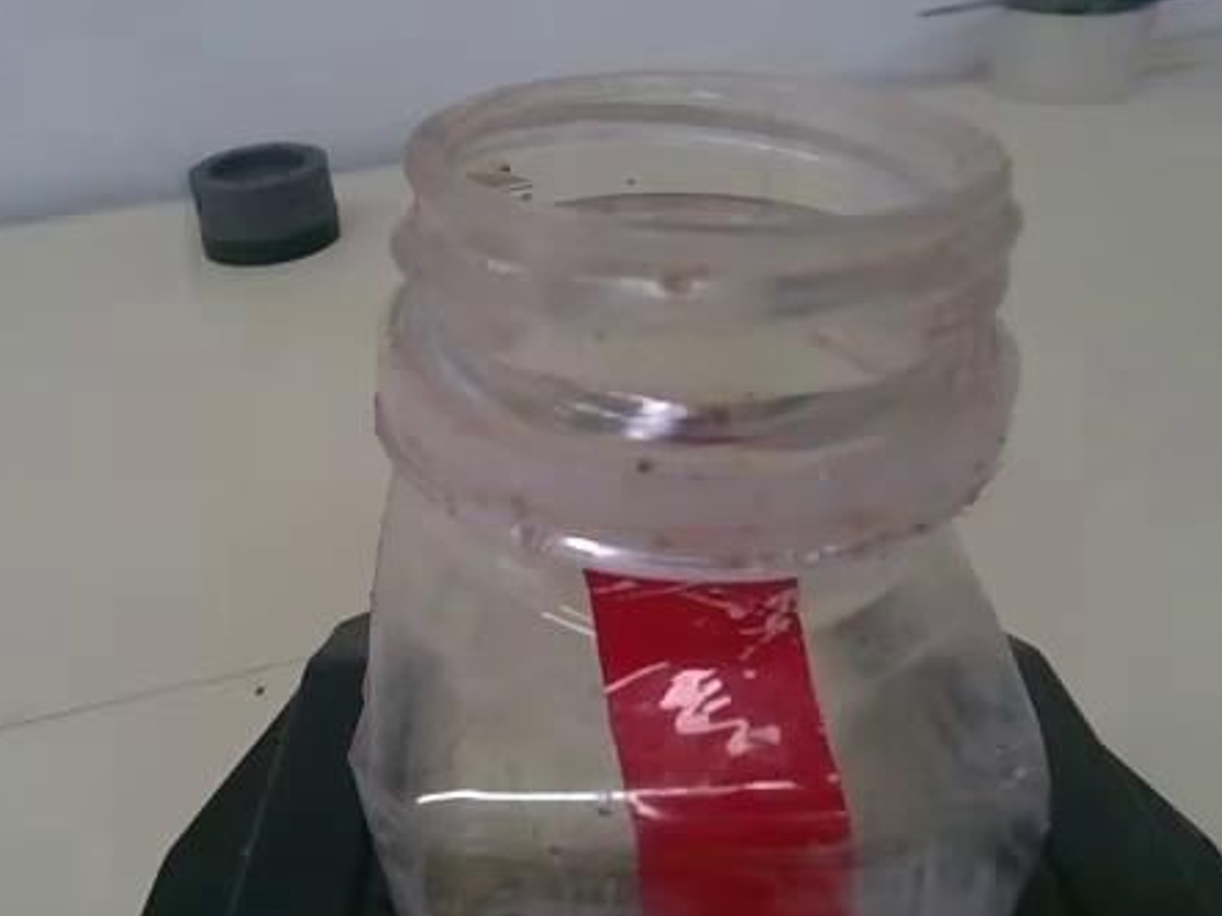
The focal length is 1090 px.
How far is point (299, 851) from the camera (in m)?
0.063
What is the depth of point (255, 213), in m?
0.469
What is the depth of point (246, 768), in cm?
7.1
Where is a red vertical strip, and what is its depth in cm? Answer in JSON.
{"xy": [715, 724], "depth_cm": 6.2}
